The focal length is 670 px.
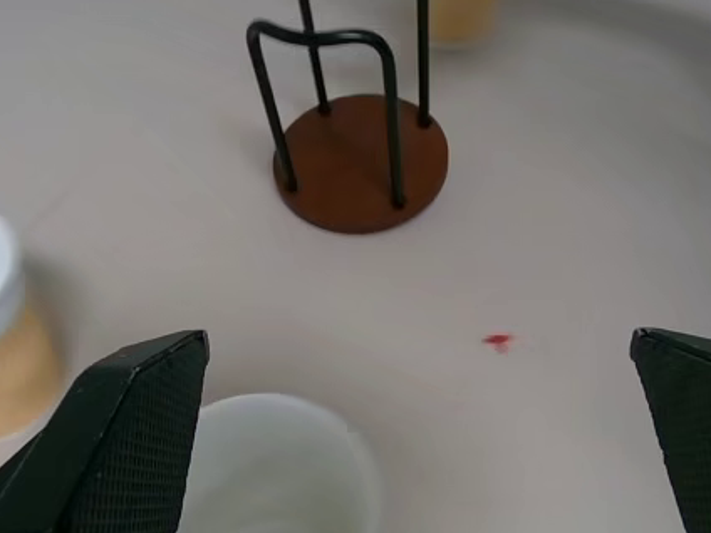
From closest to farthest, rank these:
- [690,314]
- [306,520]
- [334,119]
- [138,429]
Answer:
[138,429] < [306,520] < [690,314] < [334,119]

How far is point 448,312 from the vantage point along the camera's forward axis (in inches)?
13.30

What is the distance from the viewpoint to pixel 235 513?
0.272m

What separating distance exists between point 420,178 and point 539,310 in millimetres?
107

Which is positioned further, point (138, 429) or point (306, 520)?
point (306, 520)

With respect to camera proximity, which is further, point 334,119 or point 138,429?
point 334,119

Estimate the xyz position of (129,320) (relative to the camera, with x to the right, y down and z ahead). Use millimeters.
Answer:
(-116, 28, 337)

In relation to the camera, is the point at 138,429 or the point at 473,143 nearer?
the point at 138,429

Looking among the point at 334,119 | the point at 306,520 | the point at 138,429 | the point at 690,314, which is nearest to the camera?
the point at 138,429

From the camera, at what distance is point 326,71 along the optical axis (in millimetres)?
464

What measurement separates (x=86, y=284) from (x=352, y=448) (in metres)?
0.192

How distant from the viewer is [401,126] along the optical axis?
41.8cm

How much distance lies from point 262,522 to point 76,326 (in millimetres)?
144

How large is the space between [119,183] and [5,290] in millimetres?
154

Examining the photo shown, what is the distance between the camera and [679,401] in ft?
0.295

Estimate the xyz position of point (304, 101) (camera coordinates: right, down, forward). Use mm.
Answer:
(-34, -110, 447)

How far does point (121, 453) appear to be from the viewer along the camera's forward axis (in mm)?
68

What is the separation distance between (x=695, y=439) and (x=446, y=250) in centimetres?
28.1

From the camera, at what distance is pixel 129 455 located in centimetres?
7.0

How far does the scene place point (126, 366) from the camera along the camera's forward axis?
0.255 ft

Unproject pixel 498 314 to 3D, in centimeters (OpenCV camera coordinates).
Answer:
(7.3, 2.5, 33.8)

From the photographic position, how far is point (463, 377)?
314 millimetres

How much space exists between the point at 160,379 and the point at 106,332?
271 mm
